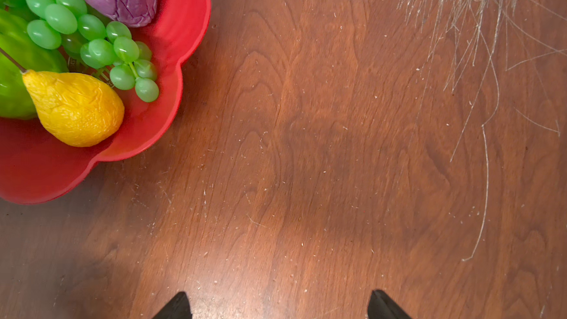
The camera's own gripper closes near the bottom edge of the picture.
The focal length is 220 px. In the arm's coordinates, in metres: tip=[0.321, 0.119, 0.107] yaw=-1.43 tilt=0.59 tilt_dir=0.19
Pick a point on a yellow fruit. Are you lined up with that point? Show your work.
Yellow fruit: pixel (80, 107)
Where the gripper would land: (281, 253)
Error right in the image ≈ -0.151 m
Error up in the image ≈ 0.109 m
Image right, in the arm's axes = (cos(yaw), sin(yaw)) = (cos(-1.43), sin(-1.43)) = (0.140, -0.990)
Image up, in the arm's axes = (-sin(yaw), cos(yaw)) = (0.990, 0.140)
Move = error right × image right + error up × image up = -0.151 × (0.140, -0.990) + 0.109 × (0.990, 0.140) = (0.087, 0.165) m
New position = tip + move = (0.321, 0.119) + (0.087, 0.165) = (0.408, 0.284) m
Length of the move = √(0.087² + 0.165²) = 0.187 m
Lined up (within 0.02 m)? 0.187 ≥ 0.02, so no
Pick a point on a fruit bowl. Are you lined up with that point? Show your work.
Fruit bowl: pixel (32, 168)
Where the gripper would land: (281, 253)
Error right in the image ≈ -0.195 m
Error up in the image ≈ 0.067 m
Image right, in the arm's axes = (cos(yaw), sin(yaw)) = (cos(-1.43), sin(-1.43)) = (0.140, -0.990)
Image up, in the arm's axes = (-sin(yaw), cos(yaw)) = (0.990, 0.140)
Move = error right × image right + error up × image up = -0.195 × (0.140, -0.990) + 0.067 × (0.990, 0.140) = (0.039, 0.202) m
New position = tip + move = (0.321, 0.119) + (0.039, 0.202) = (0.360, 0.321) m
Length of the move = √(0.039² + 0.202²) = 0.206 m
Lined up (within 0.02 m)? 0.206 ≥ 0.02, so no
